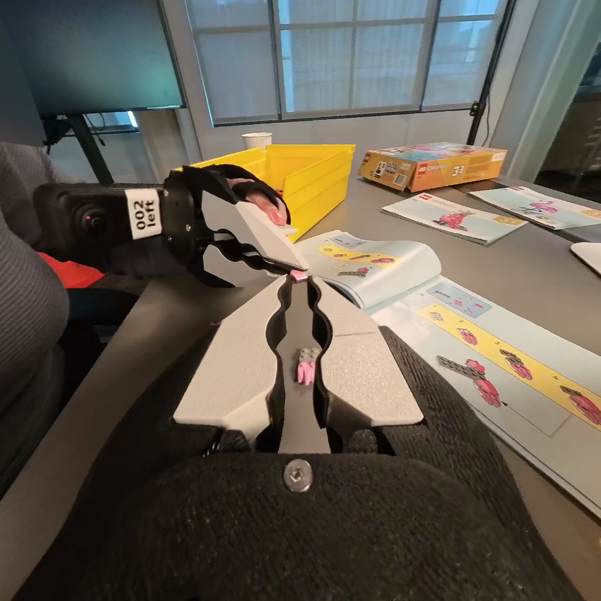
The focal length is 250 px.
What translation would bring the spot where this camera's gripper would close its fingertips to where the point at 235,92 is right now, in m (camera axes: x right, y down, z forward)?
(-0.644, -2.046, 2.347)

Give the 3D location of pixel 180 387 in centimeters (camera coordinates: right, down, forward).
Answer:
(-3.5, 2.5, 7.3)

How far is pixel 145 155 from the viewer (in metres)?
2.56

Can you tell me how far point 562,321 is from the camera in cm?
23.2

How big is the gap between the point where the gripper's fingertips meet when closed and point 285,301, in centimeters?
3.5

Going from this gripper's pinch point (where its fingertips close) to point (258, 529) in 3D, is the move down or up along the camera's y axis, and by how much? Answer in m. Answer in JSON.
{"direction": "down", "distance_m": 0.053}

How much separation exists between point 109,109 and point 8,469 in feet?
5.67

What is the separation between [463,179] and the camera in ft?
1.93

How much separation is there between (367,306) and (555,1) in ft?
12.72

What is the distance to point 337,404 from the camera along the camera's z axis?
0.226ft

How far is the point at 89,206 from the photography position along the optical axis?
0.563 ft

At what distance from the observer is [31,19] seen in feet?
3.59

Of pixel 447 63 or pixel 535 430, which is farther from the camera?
pixel 447 63

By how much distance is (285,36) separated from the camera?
2322mm

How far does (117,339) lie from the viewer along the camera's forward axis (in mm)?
247

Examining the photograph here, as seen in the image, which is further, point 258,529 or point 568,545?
point 568,545

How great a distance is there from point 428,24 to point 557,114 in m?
1.55

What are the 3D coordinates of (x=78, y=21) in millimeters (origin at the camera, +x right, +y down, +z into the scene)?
(-985, -1238, 1118)

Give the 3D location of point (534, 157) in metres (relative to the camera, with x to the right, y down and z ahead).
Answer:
(2.554, -1.561, 2.748)

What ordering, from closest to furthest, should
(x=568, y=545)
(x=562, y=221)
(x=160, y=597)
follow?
1. (x=160, y=597)
2. (x=568, y=545)
3. (x=562, y=221)

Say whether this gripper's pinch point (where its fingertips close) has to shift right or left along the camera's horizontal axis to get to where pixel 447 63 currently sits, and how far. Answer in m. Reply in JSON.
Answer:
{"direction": "right", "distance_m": 1.491}

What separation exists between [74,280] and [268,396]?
2028 mm

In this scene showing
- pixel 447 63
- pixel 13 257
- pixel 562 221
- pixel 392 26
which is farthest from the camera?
pixel 447 63

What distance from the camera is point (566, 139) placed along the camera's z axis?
2.66 metres

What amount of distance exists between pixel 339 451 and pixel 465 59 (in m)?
3.86

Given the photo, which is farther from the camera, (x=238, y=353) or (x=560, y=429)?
(x=560, y=429)

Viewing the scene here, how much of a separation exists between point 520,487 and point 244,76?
3302mm
